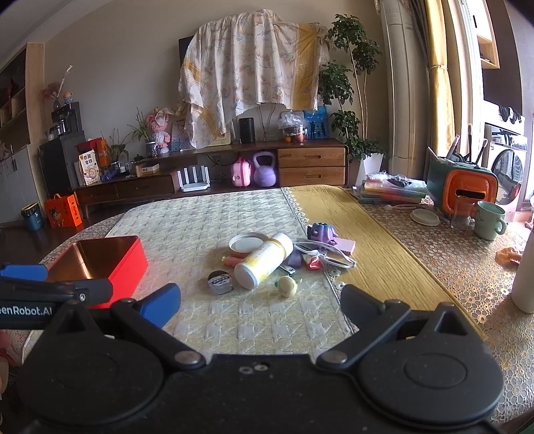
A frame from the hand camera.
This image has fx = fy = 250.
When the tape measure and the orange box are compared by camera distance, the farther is the orange box.
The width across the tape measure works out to 3.7 cm.
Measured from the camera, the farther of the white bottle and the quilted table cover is the quilted table cover.
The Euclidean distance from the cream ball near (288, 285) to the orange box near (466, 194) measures 52.2 cm.
